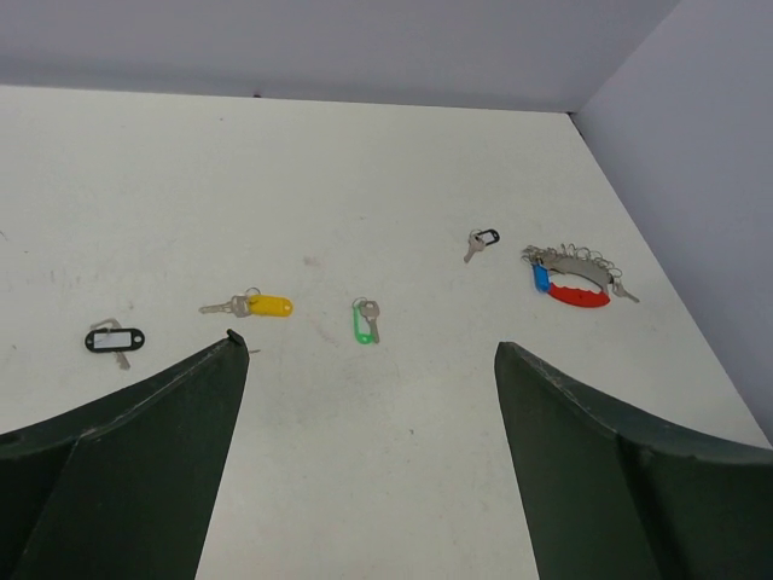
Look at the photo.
Question: how far sideways is the yellow-tagged key at [263, 305] from the tool tip
Answer: Left 12.6 centimeters.

Question: Would moving the gripper 9 centimeters in its pointing direction leave it still before the yellow-tagged key at [263, 305]? Return a boolean.
Answer: True

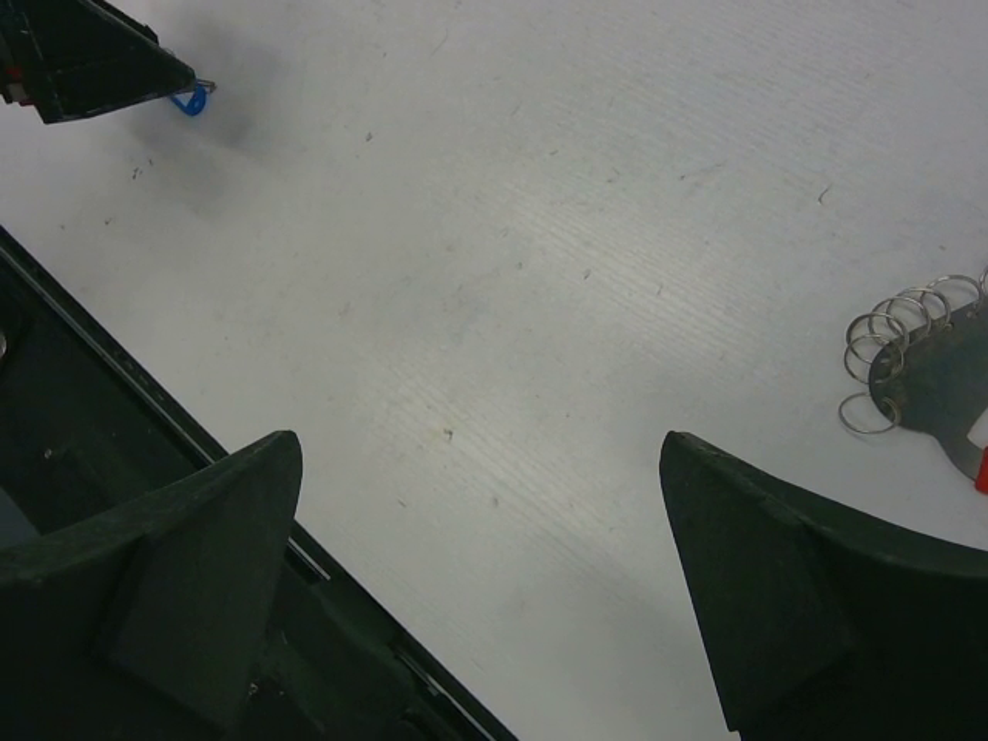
Question: how far sideways is the small blue-tagged key at [190, 104] from the tool tip
Answer: Left 21.1 centimeters.

Question: Would moving the gripper 20 centimeters in its pointing direction leave it still before the small blue-tagged key at [190, 104]? Return a boolean.
Answer: True

